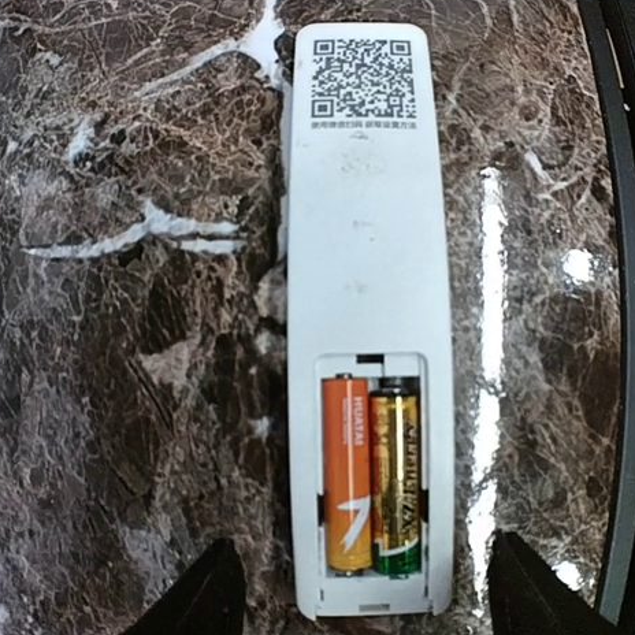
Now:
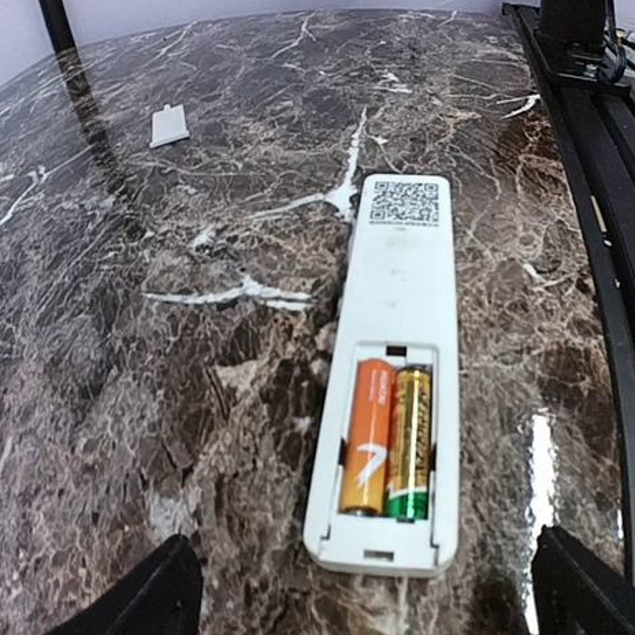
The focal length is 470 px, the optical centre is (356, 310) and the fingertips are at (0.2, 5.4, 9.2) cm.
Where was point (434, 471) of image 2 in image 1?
[426, 520]
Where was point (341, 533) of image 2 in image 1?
[334, 594]
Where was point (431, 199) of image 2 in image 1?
[402, 71]
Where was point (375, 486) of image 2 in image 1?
[362, 545]
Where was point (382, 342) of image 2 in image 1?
[351, 353]
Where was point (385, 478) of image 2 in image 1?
[371, 531]
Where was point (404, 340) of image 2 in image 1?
[380, 348]
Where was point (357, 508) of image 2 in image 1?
[347, 570]
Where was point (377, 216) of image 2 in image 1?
[321, 112]
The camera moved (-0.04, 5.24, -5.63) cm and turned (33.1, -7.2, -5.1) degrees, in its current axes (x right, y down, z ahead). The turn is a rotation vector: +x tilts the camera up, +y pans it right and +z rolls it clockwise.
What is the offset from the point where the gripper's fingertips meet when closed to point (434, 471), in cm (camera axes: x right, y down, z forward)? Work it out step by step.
In image 1: (426, 520)
Lens distortion: significant, but it mostly cancels in the depth
With the camera's turn undone = (426, 520) rotated by (-33.1, 7.2, 5.1) degrees = (511, 1078)
Parallax in y = 1078 − 471 = 607 px
Pixels from centre = 1078 − 310 = 768 px
Depth = (focal length × move down − pixels from centre × move ahead) ÷ parallax = (470 × 5.24 − 768 × (-5.63)) ÷ 607 = (2462.8 − (-4323.84)) ÷ 607 = 6786.64 ÷ 607 = 11.2 cm
Right of the camera ≈ 1.9 cm
Down from the camera ≈ 4.0 cm
From the fingertips = (right, down, depth) − fingertips = (1.9, 4.0, 11.2) − (0.2, 5.4, 9.2) = (1.7, -1.4, 2.0) cm
Is that point where the fingertips would close? no
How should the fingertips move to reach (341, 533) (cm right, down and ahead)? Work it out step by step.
In image 1: (334, 594)
Lens distortion: significant, but it mostly cancels in the depth
With the camera's turn undone = (334, 594) rotated by (-33.1, 7.2, 5.1) degrees = (333, 1275)
Parallax in y = 1275 − 533 = 742 px
Pixels from centre = 1275 − 310 = 965 px
Depth = (focal length × move down − pixels from centre × move ahead) ÷ parallax = (470 × 5.24 − 965 × (-5.63)) ÷ 742 = (2462.8 − (-5432.95)) ÷ 742 = 7895.75 ÷ 742 = 10.6 cm
Right of the camera ≈ -0.4 cm
Down from the camera ≈ 5.4 cm
From the fingertips = (right, down, depth) − fingertips = (-0.4, 5.4, 10.6) − (0.2, 5.4, 9.2) = (-0.6, 0.0, 1.4) cm
Is that point where the fingertips would close? maybe
